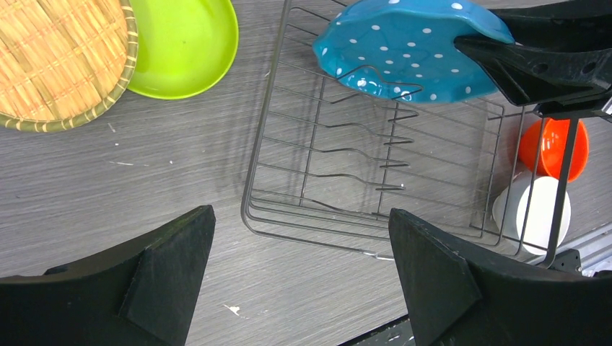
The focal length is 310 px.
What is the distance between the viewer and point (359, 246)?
427 millimetres

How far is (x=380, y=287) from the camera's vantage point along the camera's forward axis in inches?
17.37

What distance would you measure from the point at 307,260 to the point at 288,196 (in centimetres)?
8.8

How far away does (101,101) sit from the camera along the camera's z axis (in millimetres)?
289

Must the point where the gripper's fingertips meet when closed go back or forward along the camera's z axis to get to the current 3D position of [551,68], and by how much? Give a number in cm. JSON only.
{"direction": "forward", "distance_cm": 6.1}

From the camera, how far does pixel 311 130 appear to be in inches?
15.57

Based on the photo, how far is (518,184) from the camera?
18.38 inches

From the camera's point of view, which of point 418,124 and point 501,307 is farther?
point 418,124

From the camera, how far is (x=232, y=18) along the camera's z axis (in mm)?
341

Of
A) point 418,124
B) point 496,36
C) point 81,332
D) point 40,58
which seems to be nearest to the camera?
point 81,332

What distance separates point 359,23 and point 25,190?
0.352m

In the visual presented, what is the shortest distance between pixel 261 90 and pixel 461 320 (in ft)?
1.106

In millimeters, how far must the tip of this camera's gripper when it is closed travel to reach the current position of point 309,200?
250

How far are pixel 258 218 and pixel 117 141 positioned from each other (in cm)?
17.3

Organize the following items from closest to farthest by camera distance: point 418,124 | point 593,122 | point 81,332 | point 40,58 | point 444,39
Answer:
1. point 81,332
2. point 444,39
3. point 40,58
4. point 418,124
5. point 593,122

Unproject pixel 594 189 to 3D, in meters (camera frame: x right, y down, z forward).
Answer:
(0.562, 0.030, 0.601)

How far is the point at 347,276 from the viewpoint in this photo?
0.422m

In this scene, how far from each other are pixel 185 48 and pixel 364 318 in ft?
1.349

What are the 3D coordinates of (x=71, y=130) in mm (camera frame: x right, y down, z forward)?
(-235, -43, 309)

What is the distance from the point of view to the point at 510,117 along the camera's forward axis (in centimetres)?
51.6

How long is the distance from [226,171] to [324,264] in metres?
0.176

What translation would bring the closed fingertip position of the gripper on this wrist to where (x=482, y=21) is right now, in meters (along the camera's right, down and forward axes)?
(0.137, -0.134, 0.084)

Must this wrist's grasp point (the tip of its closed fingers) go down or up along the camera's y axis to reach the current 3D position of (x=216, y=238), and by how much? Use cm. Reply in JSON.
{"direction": "down", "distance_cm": 5.7}

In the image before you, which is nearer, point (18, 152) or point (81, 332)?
point (81, 332)

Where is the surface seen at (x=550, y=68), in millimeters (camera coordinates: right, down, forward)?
(167, -72, 210)

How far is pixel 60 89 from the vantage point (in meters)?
0.290

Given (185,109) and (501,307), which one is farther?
(185,109)
